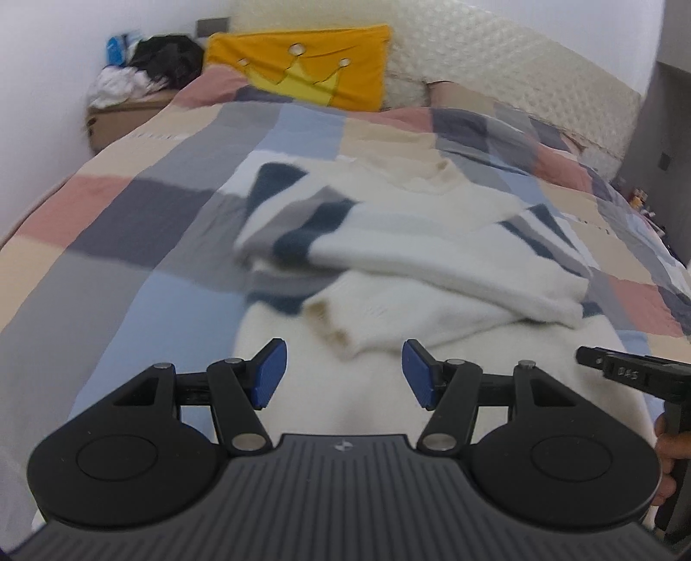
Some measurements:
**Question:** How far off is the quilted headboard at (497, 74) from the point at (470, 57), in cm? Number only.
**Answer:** 12.0

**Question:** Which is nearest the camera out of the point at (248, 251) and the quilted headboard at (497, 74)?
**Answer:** point at (248, 251)

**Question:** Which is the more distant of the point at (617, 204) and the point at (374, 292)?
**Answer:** point at (617, 204)

